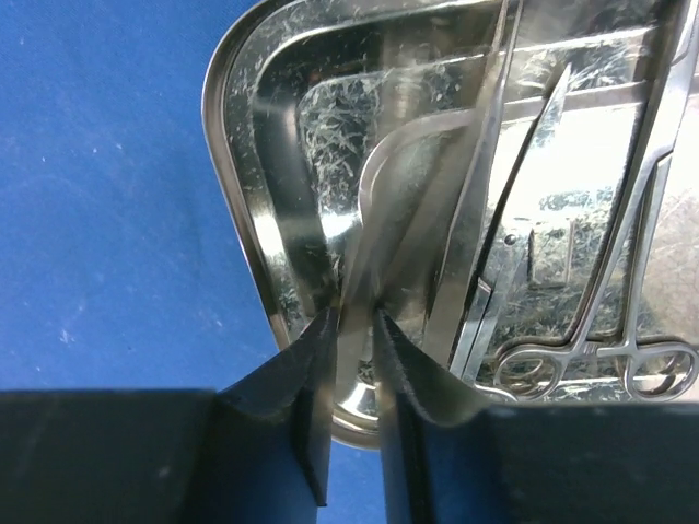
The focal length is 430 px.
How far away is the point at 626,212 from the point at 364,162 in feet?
0.247

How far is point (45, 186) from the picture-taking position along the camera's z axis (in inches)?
5.47

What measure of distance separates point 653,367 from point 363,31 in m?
0.145

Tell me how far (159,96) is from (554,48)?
0.104 metres

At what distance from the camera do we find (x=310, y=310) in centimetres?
14.9

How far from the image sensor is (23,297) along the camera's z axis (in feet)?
0.538

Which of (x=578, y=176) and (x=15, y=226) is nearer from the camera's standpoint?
(x=578, y=176)

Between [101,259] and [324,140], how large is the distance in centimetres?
9.2

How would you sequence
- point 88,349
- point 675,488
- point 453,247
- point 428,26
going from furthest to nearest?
point 88,349 → point 453,247 → point 428,26 → point 675,488

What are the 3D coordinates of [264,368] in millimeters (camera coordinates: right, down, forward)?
(-18, 23, 92)

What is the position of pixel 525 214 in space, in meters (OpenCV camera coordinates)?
(0.051, -0.014, 0.123)

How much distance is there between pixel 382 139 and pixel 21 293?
148mm

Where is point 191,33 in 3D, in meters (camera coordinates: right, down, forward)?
(-0.041, -0.059, 0.111)

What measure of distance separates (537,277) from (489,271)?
0.050 ft

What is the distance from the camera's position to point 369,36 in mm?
105

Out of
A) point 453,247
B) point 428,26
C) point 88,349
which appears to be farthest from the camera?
point 88,349

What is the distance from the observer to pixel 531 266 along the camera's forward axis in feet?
0.430

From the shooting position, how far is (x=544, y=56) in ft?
0.337

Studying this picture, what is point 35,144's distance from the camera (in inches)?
5.19

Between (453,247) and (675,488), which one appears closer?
(675,488)

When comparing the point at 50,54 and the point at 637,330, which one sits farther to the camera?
the point at 637,330

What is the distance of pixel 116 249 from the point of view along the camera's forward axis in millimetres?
149

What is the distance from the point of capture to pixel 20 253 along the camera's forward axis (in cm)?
15.4
